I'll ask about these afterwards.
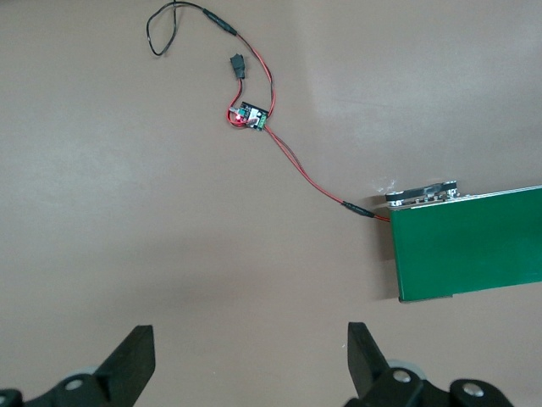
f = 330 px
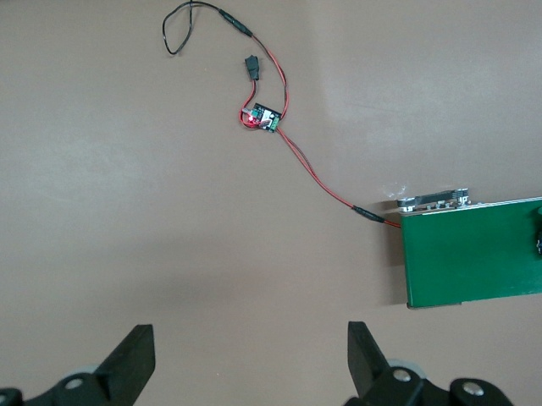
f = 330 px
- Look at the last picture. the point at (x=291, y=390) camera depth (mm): 617
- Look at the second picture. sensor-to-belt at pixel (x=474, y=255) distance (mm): 504
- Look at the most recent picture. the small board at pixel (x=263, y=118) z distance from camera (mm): 551
